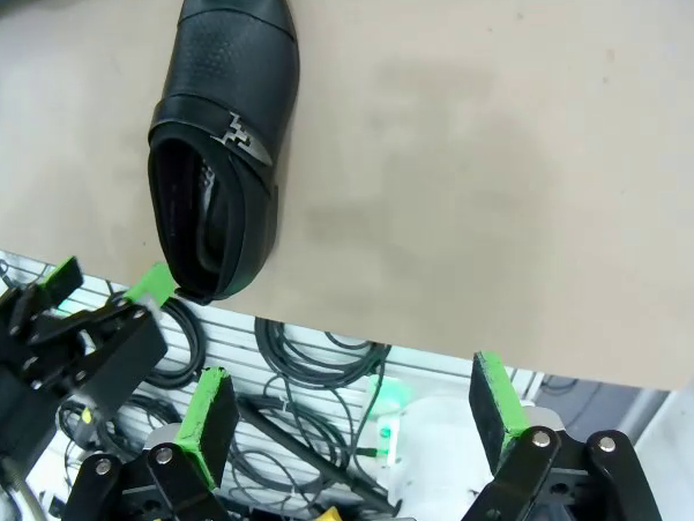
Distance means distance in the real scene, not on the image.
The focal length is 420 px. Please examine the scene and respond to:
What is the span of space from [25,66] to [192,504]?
0.482m

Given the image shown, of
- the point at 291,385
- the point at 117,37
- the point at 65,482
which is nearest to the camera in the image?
the point at 117,37

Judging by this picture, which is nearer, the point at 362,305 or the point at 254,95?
the point at 254,95

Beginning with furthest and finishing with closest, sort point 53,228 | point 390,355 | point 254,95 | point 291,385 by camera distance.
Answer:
point 291,385 → point 390,355 → point 53,228 → point 254,95

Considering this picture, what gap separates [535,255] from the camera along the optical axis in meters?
0.321

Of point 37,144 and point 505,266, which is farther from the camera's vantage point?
point 37,144

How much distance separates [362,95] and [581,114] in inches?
6.71

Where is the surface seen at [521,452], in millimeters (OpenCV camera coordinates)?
(40, 43, 83)

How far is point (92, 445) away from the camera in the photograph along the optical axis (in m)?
0.707

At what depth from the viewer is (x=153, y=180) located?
0.824ft

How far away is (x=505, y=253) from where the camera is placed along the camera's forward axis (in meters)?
0.325

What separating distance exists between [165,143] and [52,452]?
37.46 inches

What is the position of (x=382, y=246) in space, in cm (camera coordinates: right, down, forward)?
(2.9, -1.1, 34.0)

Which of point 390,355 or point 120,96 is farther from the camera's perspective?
point 390,355

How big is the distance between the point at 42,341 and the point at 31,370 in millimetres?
18

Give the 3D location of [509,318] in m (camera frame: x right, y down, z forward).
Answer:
(0.142, 0.050, 0.344)

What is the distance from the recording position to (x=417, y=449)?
484 mm

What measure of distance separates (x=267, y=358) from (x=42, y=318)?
1.280ft

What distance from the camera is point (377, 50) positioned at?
0.284 metres

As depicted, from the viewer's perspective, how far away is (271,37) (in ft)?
0.861

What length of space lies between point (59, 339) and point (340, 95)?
25.2 centimetres

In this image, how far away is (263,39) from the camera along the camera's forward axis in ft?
0.850

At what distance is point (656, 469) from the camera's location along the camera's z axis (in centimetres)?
115.6
